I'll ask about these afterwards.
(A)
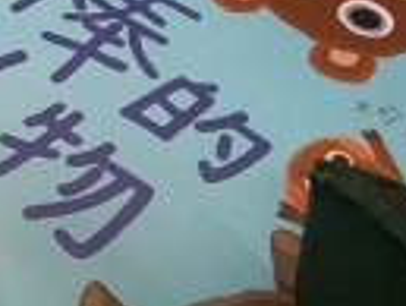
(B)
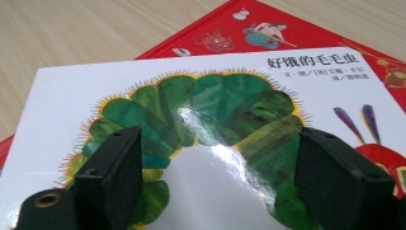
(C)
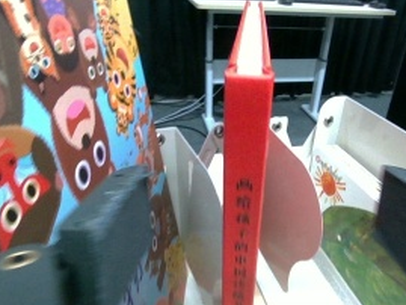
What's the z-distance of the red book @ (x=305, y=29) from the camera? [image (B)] 194 millimeters
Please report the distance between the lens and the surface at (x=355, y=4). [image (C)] 1747 millimeters
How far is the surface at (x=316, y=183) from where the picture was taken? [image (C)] 307 millimeters
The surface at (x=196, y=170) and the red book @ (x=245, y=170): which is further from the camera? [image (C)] the surface at (x=196, y=170)
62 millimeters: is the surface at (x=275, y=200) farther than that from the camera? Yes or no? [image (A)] yes
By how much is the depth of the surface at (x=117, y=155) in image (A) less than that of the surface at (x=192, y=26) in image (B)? 76 millimeters
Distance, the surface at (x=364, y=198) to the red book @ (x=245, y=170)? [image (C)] 190 millimeters
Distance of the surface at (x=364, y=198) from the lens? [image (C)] 237 millimeters
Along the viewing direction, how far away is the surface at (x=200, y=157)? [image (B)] 114 millimeters
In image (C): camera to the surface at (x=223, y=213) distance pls 94 millimeters
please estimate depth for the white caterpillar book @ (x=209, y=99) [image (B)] 134 millimeters
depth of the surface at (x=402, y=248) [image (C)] 79 millimeters
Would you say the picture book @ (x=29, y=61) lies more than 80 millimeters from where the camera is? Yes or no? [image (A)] yes
